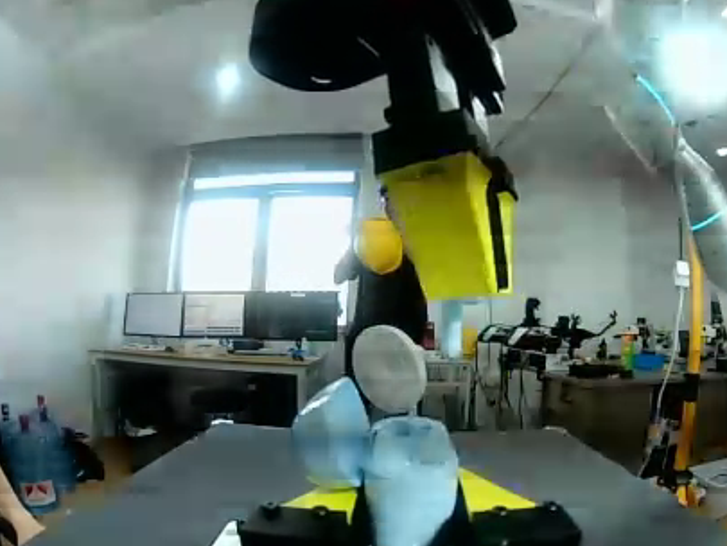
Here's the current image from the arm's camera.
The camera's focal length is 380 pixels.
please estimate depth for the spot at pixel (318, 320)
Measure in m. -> Its depth is about 2.503 meters.
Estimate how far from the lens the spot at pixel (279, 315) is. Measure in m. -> 2.519 meters, roughly.
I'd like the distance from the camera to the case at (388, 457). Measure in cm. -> 9.0 centimeters or so.
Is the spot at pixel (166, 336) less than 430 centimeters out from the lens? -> Yep
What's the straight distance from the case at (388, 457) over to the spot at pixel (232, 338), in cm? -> Estimated: 258.4 centimeters.
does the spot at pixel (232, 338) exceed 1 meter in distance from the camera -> Yep
